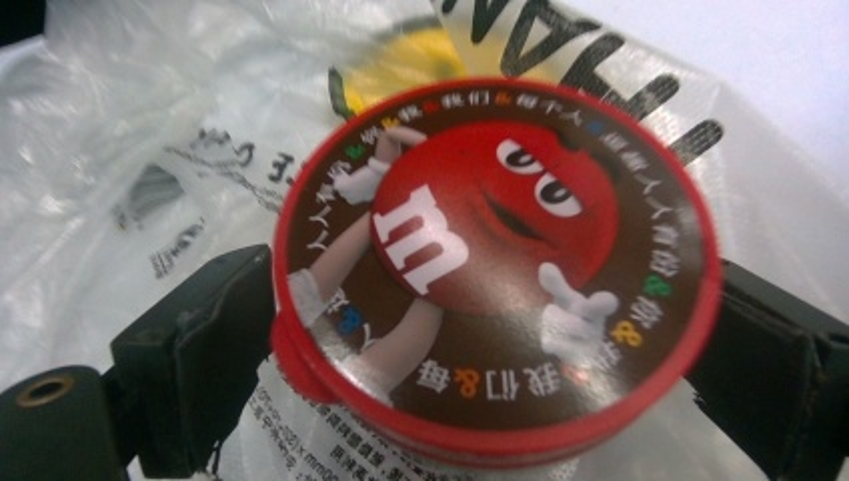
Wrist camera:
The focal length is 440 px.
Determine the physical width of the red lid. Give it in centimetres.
6.1 centimeters, roughly.

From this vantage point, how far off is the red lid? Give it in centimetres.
Estimated at 5.8 centimeters.

